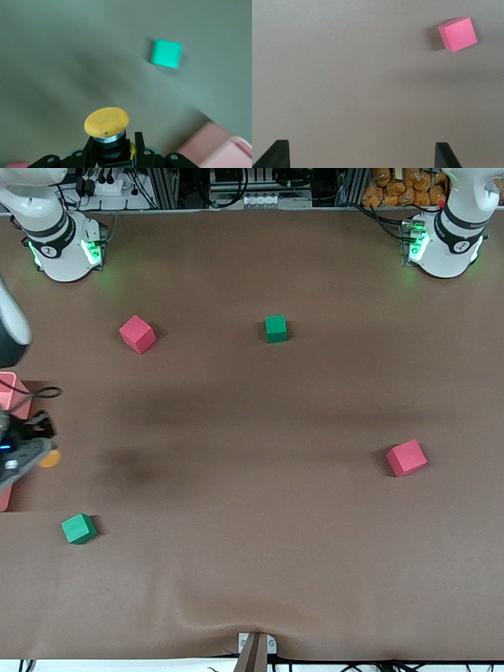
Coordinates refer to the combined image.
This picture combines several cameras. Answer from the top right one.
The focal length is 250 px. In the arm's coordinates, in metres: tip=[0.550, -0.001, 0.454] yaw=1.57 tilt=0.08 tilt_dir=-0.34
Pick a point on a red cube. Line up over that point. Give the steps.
Red cube: pixel (457, 34)
Where the gripper would land: (378, 58)
Offset right in the picture ≈ 0.176 m
Offset up in the picture ≈ 0.059 m
Picture right, in the arm's axes = (cos(yaw), sin(yaw)) = (cos(1.57), sin(1.57)) = (0.001, 1.000)
Picture up, in the arm's axes = (-sin(yaw), cos(yaw)) = (-1.000, 0.001)
Move = offset right × picture right + offset up × picture up = 0.176 × (0.001, 1.000) + 0.059 × (-1.000, 0.001) = (-0.059, 0.176) m
Goal = tip + move = (0.550, -0.001) + (-0.059, 0.176) = (0.491, 0.175) m
Distance to move = √((-0.059)² + 0.176²) = 0.186 m
Lined up before the move (within 0.02 m)? 0.186 ≥ 0.02, so no
